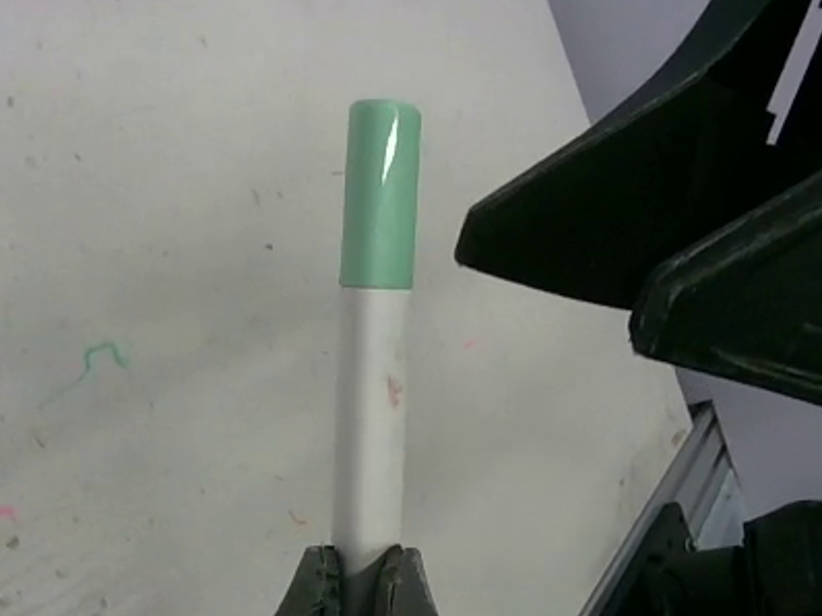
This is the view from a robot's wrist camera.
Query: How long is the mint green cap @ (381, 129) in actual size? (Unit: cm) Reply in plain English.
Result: Looks like 3.0 cm.
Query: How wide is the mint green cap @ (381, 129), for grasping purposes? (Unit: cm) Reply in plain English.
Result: That'd be about 1.2 cm.
